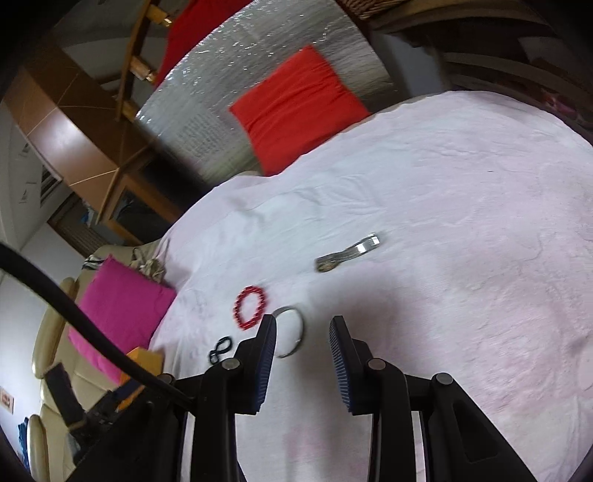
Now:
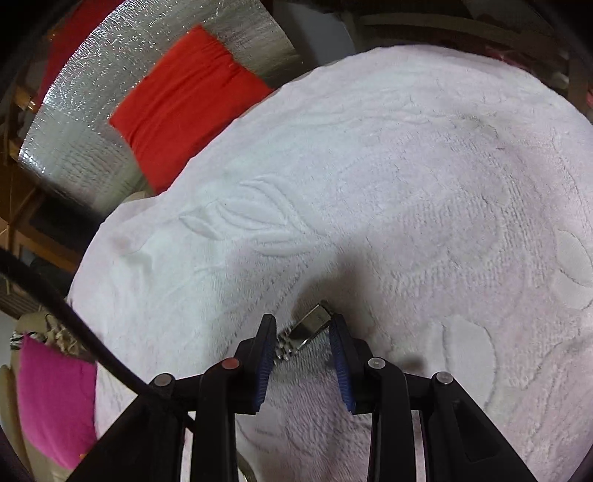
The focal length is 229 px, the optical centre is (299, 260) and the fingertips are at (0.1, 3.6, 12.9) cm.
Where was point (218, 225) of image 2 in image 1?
[324, 198]
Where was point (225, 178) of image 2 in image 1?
[331, 172]
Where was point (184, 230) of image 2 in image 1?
[298, 198]
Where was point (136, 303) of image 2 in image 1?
[245, 242]
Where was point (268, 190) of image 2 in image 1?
[358, 183]
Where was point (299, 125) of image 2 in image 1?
[384, 147]
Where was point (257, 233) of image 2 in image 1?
[348, 203]
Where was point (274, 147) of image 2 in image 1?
[366, 158]
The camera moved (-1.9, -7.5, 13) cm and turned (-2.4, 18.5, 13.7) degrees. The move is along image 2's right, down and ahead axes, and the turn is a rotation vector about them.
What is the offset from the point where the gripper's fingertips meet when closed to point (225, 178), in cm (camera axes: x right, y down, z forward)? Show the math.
Same point in image 1: (331, 172)
Lens distortion: too large to triangulate
Estimated depth ~ 25.3 cm
Right of the camera ~ -9.0 cm
Down from the camera ~ -10.0 cm
Offset = (right, down, depth) - fingertips = (-9.0, -10.0, 25.3) - (0.1, 3.6, 12.9) = (-9.1, -13.6, 12.4) cm
Between the fingers? no
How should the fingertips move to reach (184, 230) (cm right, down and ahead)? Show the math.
Same point in image 1: (298, 198)
Lens distortion: large, but it has little effect on this depth
Without the rotation = (298, 198) rotated by (2.4, -18.5, -13.7) degrees = (204, 195)
Parallax in y = 195 - 230 = -35 px
Pixels from centre = 195 - 260 = -65 px
Depth = (focal length * move down - pixels from centre * move ahead) / parallax = (229 * (-7.5) - (-65) * 13) / (-35) = (-1717.5 - (-845)) / (-35) = -872.5 / (-35) = 24.9 cm
Right of the camera ~ -13.9 cm
Down from the camera ~ -3.7 cm
Offset = (right, down, depth) - fingertips = (-13.9, -3.7, 24.9) - (0.1, 3.6, 12.9) = (-14.0, -7.3, 12.0) cm
Between the fingers? no
